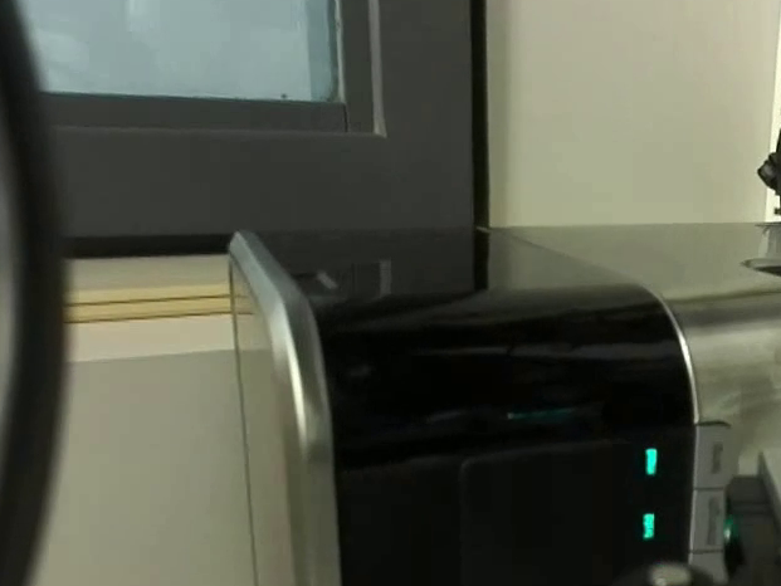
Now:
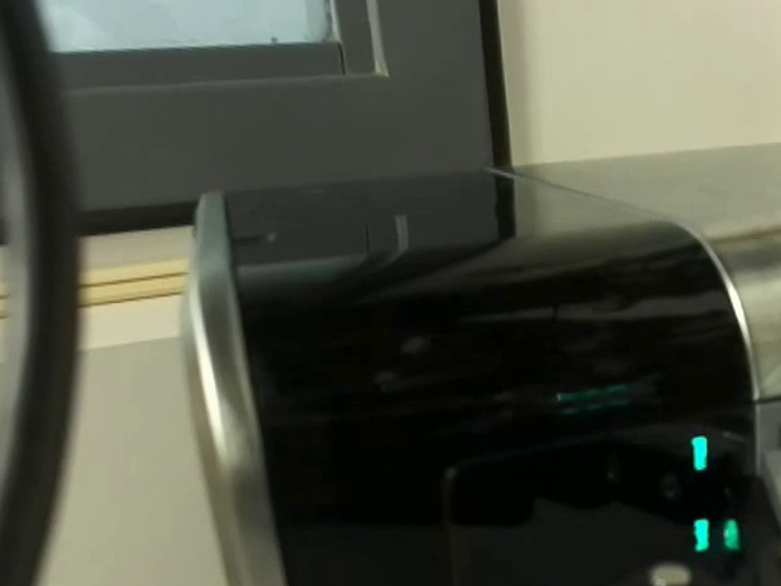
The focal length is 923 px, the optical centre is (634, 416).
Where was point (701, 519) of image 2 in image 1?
[648, 521]
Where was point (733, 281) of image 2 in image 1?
[683, 333]
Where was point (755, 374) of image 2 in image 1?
[696, 405]
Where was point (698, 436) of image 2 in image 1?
[650, 448]
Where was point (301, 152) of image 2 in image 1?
[298, 199]
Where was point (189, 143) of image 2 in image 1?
[197, 184]
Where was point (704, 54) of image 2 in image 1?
[669, 138]
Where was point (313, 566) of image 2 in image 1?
[355, 527]
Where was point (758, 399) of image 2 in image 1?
[698, 423]
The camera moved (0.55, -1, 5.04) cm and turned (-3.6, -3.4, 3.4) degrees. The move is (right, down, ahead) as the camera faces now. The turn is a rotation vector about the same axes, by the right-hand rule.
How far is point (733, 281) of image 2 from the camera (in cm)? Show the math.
In image 1: (683, 333)
Lens distortion: small
With the camera's turn undone = (683, 333) rotated by (3.6, 3.4, -3.4) degrees = (732, 269)
Disparity in y = 269 - 281 = -12 px
Pixels from centre = 269 - 416 = -147 px
Depth = (focal length * move down - pixels from centre * move ahead) / disparity = (923 * (-1) - (-147) * 5.04) / (-12) = (-923 - (-740.88)) / (-12) = -182.12 / (-12) = 15.2 cm
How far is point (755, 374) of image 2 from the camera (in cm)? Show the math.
In image 1: (696, 405)
Lens distortion: small
With the camera's turn undone = (696, 405) rotated by (3.6, 3.4, -3.4) degrees = (749, 341)
Disparity in y = 341 - 374 = -33 px
Pixels from centre = 341 - 416 = -75 px
Depth = (focal length * move down - pixels from centre * move ahead) / disparity = (923 * (-1) - (-75) * 5.04) / (-33) = (-923 - (-378)) / (-33) = -545 / (-33) = 16.5 cm
